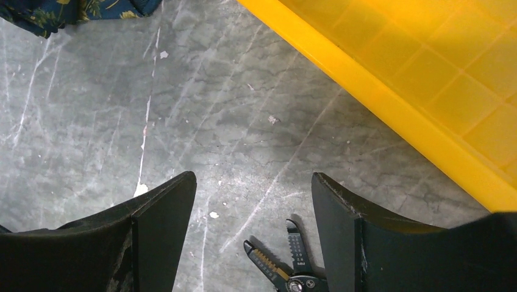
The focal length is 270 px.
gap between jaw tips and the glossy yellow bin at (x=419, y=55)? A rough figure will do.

around 12cm

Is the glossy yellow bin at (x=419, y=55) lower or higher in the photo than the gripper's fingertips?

higher

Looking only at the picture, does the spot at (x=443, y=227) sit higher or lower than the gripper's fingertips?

lower

